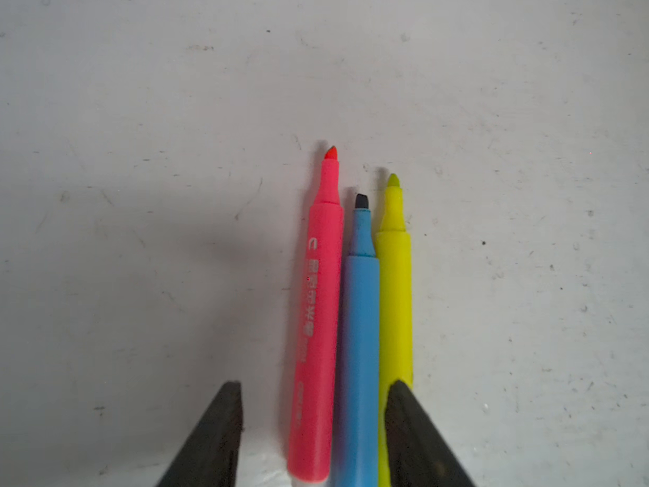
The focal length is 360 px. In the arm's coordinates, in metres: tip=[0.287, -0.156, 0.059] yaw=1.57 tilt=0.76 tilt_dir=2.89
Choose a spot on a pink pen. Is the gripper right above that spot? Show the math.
Pink pen: at (308, 458)
Where the gripper would land: (279, 365)
Error right in the picture ≈ 0.009 m
Error up in the picture ≈ -0.027 m
Picture right, in the arm's axes = (cos(yaw), sin(yaw)) = (cos(1.57), sin(1.57)) = (0.001, 1.000)
Picture up, in the arm's axes = (-sin(yaw), cos(yaw)) = (-1.000, 0.001)
Move = error right × picture right + error up × picture up = 0.009 × (0.001, 1.000) + (-0.027) × (-1.000, 0.001) = (0.027, 0.009) m
Target = tip + move = (0.287, -0.156) + (0.027, 0.009) = (0.314, -0.147) m
Length of the move = √(0.027² + 0.009²) = 0.028 m
Lined up (within 0.02 m)? 0.028 ≥ 0.02, so no
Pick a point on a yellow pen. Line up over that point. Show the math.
Yellow pen: at (393, 243)
Where the gripper would land: (279, 365)
Error right in the picture ≈ 0.046 m
Error up in the picture ≈ 0.045 m
Picture right, in the arm's axes = (cos(yaw), sin(yaw)) = (cos(1.57), sin(1.57)) = (0.001, 1.000)
Picture up, in the arm's axes = (-sin(yaw), cos(yaw)) = (-1.000, 0.001)
Move = error right × picture right + error up × picture up = 0.046 × (0.001, 1.000) + 0.045 × (-1.000, 0.001) = (-0.045, 0.046) m
Target = tip + move = (0.287, -0.156) + (-0.045, 0.046) = (0.242, -0.110) m
Length of the move = √((-0.045)² + 0.046²) = 0.064 m
Lined up to begin with (within 0.02 m)? 0.064 ≥ 0.02, so no
